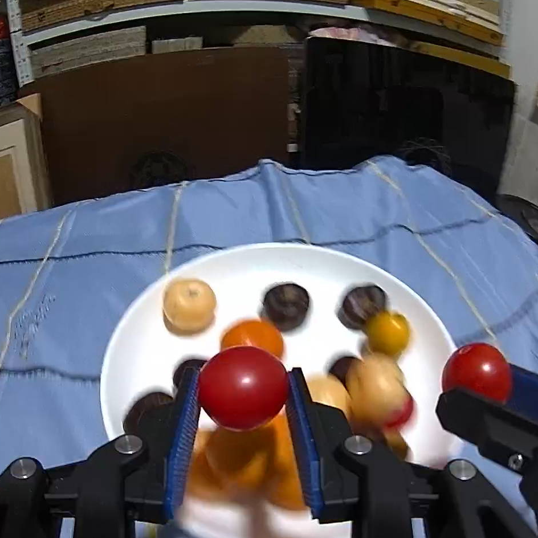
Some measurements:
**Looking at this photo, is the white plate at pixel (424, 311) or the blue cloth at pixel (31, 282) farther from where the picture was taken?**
blue cloth

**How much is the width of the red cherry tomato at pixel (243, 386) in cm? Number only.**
2.8

